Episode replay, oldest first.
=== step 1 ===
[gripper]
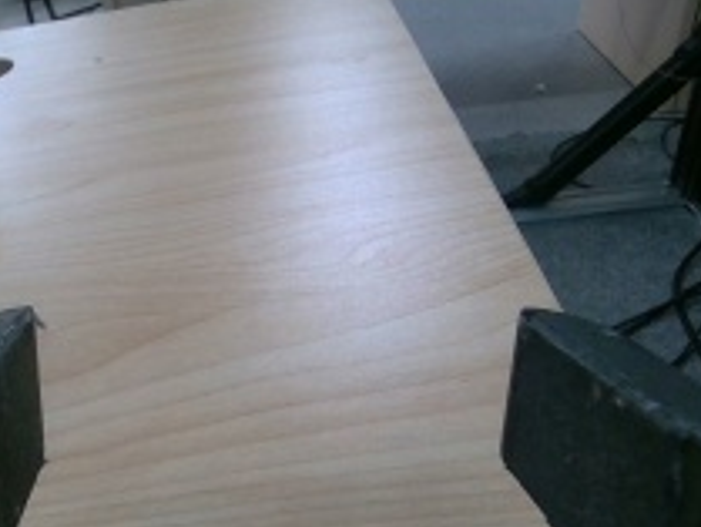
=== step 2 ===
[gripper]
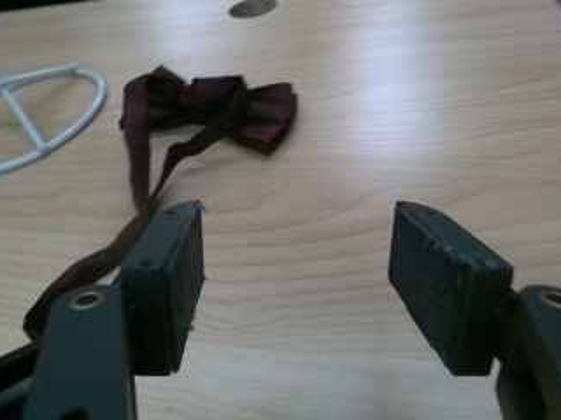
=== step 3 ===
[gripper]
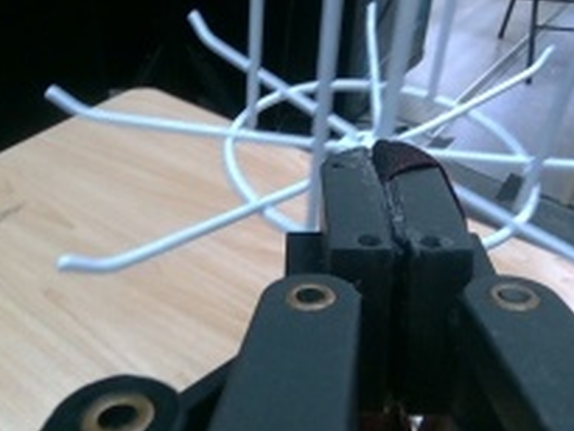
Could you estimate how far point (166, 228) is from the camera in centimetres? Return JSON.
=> {"answer_cm": 46.6}
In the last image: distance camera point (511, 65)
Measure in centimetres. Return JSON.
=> {"answer_cm": 223.6}
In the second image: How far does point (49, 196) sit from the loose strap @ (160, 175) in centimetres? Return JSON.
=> {"answer_cm": 7.0}
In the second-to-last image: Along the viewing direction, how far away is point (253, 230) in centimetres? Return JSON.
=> {"answer_cm": 18.8}
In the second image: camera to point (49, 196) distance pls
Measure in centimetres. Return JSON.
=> {"answer_cm": 22.7}
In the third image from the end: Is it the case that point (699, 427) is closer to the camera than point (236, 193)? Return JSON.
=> {"answer": true}
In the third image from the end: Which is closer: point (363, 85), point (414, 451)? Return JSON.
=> {"answer": "point (414, 451)"}
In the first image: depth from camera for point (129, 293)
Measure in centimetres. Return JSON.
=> {"answer_cm": 22.5}
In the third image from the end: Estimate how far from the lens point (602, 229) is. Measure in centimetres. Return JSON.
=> {"answer_cm": 139.7}
